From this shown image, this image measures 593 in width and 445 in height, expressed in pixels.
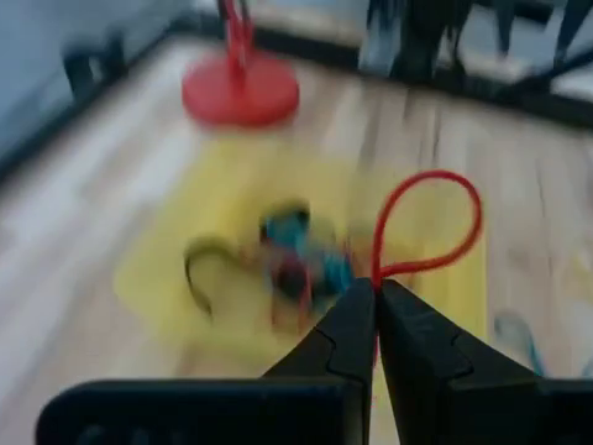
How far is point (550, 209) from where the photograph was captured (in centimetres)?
43.4

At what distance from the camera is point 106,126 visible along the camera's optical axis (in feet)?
1.570

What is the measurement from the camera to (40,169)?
0.428 meters

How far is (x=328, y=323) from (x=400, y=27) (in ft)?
1.856

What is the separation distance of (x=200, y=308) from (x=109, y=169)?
197 mm

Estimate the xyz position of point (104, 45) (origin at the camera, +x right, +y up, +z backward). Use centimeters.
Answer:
(-24.2, 22.5, -53.5)

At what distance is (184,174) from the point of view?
0.435 m

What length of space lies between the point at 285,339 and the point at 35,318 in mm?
192

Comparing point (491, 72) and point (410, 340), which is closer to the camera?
point (410, 340)

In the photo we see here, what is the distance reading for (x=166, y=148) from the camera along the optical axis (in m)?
0.460

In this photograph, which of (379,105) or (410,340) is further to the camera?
(379,105)

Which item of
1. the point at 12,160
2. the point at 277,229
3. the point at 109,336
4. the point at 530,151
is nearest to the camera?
the point at 109,336

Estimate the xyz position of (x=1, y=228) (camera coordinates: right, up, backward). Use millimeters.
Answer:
(-258, -5, -379)

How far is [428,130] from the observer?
518 millimetres

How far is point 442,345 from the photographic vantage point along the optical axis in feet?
0.215

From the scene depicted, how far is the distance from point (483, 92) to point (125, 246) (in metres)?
0.505

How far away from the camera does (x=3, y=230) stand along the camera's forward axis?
0.377 metres

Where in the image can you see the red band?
[436,229]
